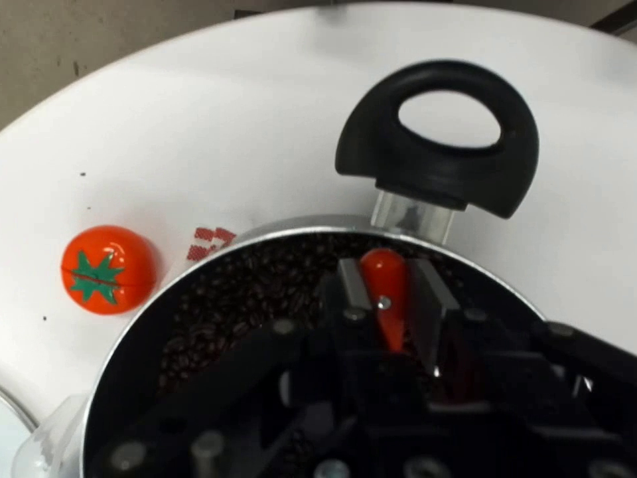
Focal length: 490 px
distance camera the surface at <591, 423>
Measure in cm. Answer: About 8.7 cm.
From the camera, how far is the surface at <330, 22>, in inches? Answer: About 11.6 in.
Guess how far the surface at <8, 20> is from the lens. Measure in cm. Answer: About 101.3 cm.
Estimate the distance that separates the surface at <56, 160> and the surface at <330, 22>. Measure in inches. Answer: About 7.9 in.
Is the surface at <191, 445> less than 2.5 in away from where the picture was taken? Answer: No.
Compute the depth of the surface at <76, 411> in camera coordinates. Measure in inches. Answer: About 13.3 in.
